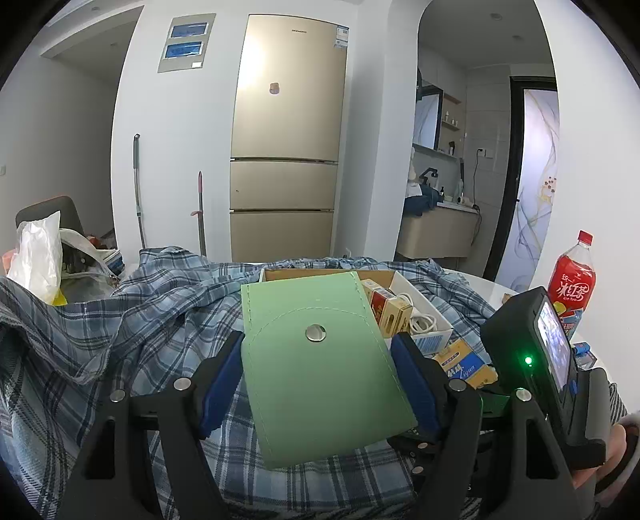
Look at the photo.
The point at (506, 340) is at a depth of 9 cm.
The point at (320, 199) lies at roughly 119 cm from the camera.
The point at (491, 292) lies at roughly 49 cm from the camera.
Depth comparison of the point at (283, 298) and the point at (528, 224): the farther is the point at (528, 224).
